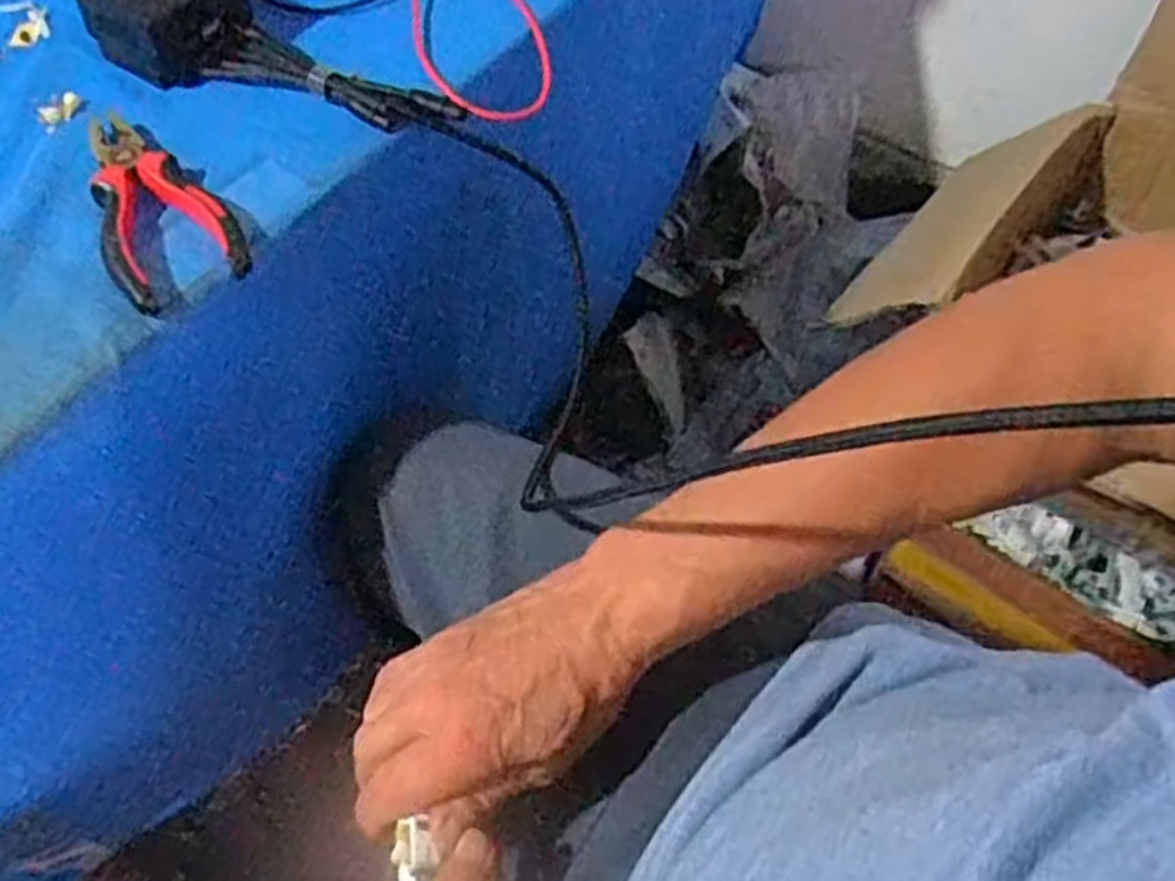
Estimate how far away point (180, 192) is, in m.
0.519
